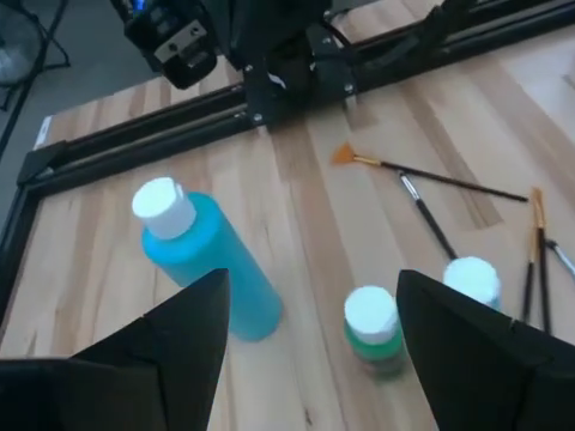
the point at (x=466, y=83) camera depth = 412 millimeters
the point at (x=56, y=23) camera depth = 3083 millimeters
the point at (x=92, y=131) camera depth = 558 millimeters
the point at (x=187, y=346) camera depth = 71 millimeters
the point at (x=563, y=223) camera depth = 298 millimeters
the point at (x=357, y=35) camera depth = 517 millimeters
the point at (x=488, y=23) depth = 438 millimeters
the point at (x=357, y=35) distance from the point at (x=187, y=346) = 530 millimeters
